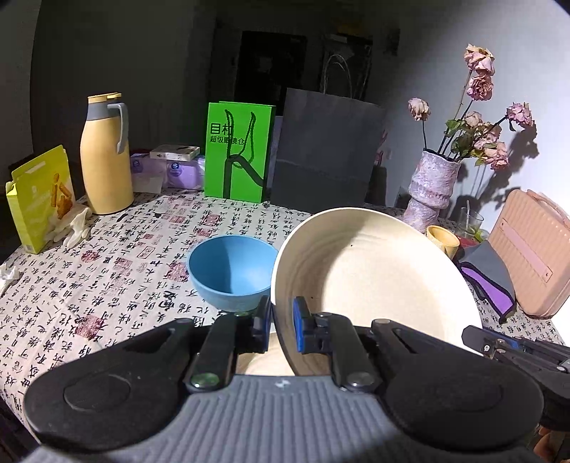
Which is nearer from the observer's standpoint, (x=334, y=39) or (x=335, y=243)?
(x=335, y=243)

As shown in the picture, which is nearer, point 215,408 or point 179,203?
point 215,408

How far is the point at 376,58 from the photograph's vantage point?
7.944 ft

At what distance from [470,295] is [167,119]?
3.15m

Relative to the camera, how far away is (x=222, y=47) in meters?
3.16

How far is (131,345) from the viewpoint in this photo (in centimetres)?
6.8

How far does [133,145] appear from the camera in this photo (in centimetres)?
268.7

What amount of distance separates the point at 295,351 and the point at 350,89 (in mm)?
3347

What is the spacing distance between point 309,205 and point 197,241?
33.4cm

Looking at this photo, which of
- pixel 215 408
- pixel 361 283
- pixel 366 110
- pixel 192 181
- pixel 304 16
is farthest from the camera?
pixel 304 16

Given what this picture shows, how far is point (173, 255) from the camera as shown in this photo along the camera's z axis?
514 millimetres

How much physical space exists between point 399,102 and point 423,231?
5.416ft

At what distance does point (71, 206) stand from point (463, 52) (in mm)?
1813

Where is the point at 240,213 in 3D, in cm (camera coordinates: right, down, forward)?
(-11.5, -6.3, 70.1)

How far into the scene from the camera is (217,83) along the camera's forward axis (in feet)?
11.49

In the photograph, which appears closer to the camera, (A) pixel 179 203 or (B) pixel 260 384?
(B) pixel 260 384

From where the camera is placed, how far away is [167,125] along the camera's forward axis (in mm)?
2643

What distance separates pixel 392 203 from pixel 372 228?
1804 mm

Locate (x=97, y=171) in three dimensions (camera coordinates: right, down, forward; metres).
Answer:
(-0.477, -0.168, 0.544)

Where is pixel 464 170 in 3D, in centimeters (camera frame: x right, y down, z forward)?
(83.7, -30.7, 99.5)

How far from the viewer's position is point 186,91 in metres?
2.57

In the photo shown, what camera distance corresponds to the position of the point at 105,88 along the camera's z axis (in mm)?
2217

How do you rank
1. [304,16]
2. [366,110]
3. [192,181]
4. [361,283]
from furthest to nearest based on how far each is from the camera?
[304,16] → [192,181] → [366,110] → [361,283]
